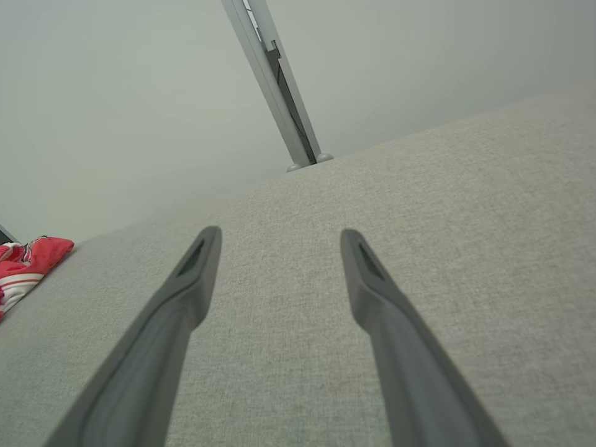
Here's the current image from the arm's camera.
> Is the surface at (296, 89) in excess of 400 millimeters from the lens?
Yes
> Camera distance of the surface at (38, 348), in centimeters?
30.3 centimeters
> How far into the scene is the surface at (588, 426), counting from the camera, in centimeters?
12.1 centimeters
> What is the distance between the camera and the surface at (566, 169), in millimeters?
230 millimeters
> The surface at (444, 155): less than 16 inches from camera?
Yes
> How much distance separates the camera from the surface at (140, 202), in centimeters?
83.4 centimeters
